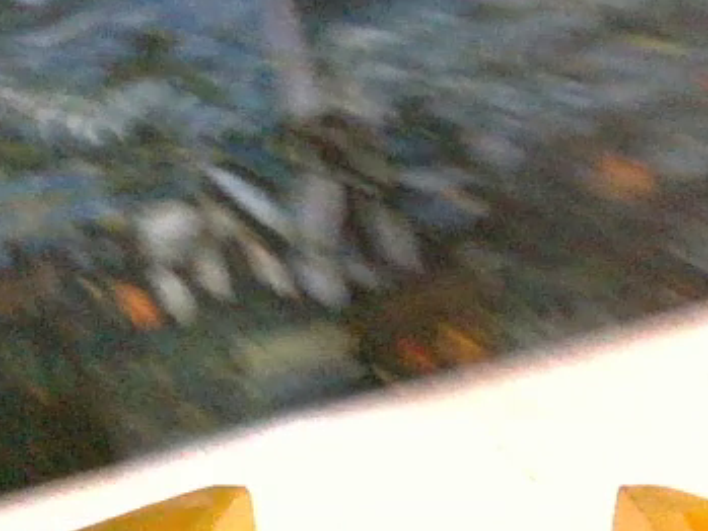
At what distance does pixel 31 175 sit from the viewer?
52mm

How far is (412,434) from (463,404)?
0.036 feet

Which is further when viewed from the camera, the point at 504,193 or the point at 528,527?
the point at 528,527

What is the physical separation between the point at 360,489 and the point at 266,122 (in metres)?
0.111

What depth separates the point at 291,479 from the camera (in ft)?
0.489

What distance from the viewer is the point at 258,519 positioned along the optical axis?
0.498 feet

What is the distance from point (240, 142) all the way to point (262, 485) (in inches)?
4.27

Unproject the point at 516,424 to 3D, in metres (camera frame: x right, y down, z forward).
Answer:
(0.030, 0.030, 0.148)

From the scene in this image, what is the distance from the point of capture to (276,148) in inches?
2.06

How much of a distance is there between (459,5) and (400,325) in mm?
23

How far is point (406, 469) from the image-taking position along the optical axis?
0.491 feet

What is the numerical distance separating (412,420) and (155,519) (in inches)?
2.72

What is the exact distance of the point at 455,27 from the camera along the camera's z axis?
0.050 m

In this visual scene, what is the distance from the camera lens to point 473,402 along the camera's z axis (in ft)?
0.478

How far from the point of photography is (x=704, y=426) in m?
0.151

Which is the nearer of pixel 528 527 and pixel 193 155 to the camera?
pixel 193 155

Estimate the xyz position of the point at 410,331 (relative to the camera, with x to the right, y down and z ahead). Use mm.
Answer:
(4, 5, 58)

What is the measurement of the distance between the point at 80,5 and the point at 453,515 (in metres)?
0.128

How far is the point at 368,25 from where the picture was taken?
0.164 ft

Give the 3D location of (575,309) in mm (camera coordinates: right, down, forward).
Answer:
(16, 3, 58)
